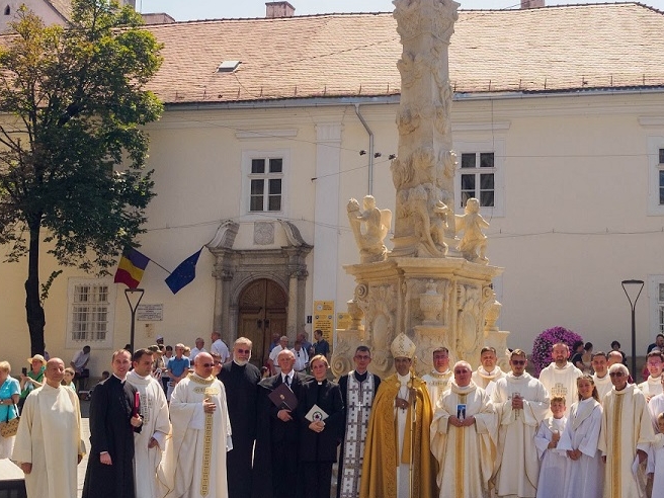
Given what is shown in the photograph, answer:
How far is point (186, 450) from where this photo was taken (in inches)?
378

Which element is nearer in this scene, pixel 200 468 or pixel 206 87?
pixel 200 468

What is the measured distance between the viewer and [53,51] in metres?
24.6

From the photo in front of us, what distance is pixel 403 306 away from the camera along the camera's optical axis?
37.3 ft

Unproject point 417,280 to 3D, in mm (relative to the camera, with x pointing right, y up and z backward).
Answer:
(866, -323, -11273)

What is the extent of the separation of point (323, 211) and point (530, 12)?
25.3 feet

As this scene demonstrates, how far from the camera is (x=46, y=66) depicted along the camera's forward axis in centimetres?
2412

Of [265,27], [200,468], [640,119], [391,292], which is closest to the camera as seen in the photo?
[200,468]

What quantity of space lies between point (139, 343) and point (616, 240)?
1092cm

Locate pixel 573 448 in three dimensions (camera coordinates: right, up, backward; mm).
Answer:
(2106, -1748, -9655)

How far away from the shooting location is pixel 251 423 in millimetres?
10223

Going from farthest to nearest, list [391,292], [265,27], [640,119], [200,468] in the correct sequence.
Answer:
1. [265,27]
2. [640,119]
3. [391,292]
4. [200,468]

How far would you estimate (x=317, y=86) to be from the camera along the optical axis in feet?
83.4

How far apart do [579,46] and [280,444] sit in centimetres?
1788

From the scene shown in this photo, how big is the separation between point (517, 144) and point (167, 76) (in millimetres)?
8855

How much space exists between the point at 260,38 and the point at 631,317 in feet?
39.2

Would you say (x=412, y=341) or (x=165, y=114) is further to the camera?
(x=165, y=114)

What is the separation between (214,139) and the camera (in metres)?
25.8

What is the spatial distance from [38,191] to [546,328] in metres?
11.1

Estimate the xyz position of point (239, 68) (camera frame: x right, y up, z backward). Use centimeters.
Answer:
(-223, 437, -2714)

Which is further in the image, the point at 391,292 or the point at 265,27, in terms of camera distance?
the point at 265,27

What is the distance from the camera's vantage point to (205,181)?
2569 centimetres

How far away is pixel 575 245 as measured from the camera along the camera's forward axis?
930 inches
